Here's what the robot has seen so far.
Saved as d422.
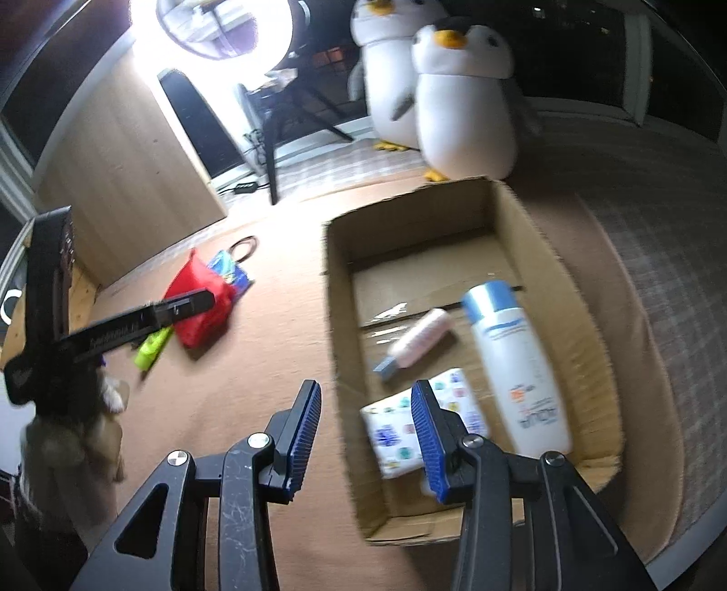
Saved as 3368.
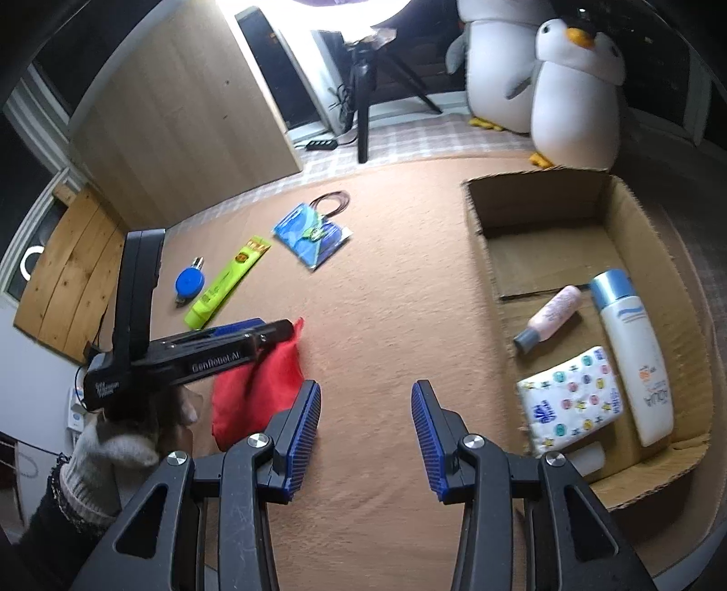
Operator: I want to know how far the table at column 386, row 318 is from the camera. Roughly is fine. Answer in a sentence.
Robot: Measured from the camera, the table at column 386, row 318 is 25 cm away.
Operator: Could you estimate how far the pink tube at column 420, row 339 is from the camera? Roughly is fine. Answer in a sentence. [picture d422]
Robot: The range from the camera to the pink tube at column 420, row 339 is 21 cm.
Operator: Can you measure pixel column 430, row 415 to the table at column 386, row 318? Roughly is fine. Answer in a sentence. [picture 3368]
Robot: The table at column 386, row 318 lies at a distance from pixel column 430, row 415 of about 16 cm.
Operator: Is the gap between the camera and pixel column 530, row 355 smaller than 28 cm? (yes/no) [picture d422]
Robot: Yes.
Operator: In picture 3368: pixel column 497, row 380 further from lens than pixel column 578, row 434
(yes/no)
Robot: Yes.
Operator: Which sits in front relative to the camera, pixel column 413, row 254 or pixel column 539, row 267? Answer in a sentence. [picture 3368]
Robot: Of pixel column 413, row 254 and pixel column 539, row 267, the camera is closer to pixel column 539, row 267.
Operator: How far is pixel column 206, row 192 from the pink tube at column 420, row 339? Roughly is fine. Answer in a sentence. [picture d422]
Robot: The segment joining pixel column 206, row 192 and the pink tube at column 420, row 339 has a length of 44 cm.
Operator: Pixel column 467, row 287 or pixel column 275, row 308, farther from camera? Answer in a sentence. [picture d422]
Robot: Of pixel column 467, row 287 and pixel column 275, row 308, the one farther from the camera is pixel column 275, row 308.
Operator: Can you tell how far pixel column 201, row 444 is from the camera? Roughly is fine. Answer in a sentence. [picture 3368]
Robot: From the lens, pixel column 201, row 444 is about 25 cm away.
